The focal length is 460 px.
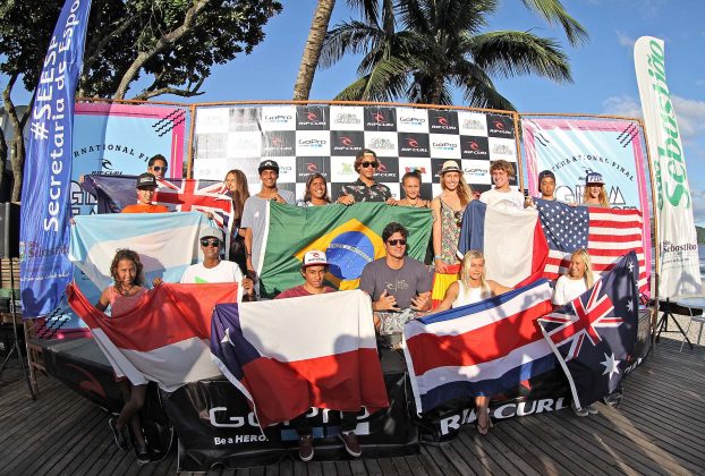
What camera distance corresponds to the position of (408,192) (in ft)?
18.7

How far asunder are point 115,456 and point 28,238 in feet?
9.77

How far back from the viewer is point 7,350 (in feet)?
24.0

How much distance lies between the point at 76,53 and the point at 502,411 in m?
6.48

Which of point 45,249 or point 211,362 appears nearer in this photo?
point 211,362

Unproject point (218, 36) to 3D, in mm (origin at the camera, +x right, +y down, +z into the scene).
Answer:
(-4077, -6107, 14078)

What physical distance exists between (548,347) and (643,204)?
4.98m

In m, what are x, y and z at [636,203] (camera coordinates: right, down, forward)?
(4.88, -0.59, 7.97)

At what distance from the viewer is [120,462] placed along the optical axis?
372cm

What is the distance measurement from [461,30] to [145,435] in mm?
14785

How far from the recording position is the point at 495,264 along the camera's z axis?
221 inches

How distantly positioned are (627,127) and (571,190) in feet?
5.22

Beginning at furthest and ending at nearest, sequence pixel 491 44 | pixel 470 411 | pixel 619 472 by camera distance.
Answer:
pixel 491 44 → pixel 470 411 → pixel 619 472

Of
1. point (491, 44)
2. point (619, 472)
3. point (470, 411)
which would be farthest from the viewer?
point (491, 44)

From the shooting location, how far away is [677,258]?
25.2ft

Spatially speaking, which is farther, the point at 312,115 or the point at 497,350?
the point at 312,115

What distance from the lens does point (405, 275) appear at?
4.43 m

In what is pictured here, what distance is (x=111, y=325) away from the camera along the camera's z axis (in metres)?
3.85

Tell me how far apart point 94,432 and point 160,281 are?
1537mm

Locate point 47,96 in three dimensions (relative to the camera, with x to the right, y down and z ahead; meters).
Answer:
(-3.78, -1.74, 5.73)

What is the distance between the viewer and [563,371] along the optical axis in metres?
4.52

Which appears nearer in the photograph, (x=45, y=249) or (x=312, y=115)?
(x=45, y=249)

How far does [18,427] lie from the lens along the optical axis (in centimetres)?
442
